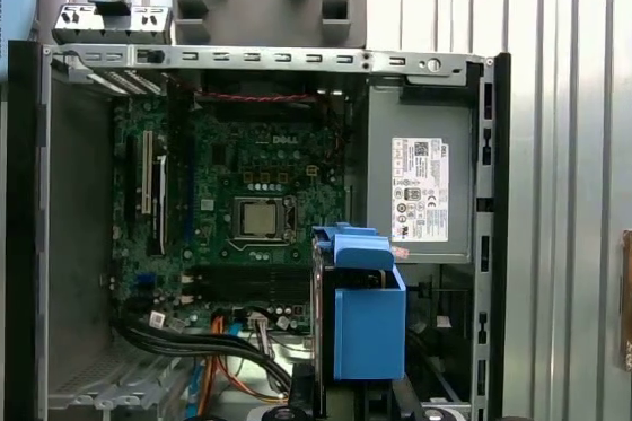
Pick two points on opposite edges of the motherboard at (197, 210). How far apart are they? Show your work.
Real size ≈ 24.4 cm
Edge pixels: (113, 209), (344, 212)
Apparent size = √((344 − 113)² + (212 − 209)²) = 231 px
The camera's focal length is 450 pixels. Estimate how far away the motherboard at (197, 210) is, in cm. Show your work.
Distance = focal length × real size / apparent size = 450 × 24.4 / 231 = 47.5 cm
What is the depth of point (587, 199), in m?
0.50
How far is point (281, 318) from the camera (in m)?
0.46
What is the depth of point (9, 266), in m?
0.31
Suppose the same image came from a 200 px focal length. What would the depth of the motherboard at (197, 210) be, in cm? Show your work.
Distance = focal length × real size / apparent size = 200 × 24.4 / 231 = 21.1 cm
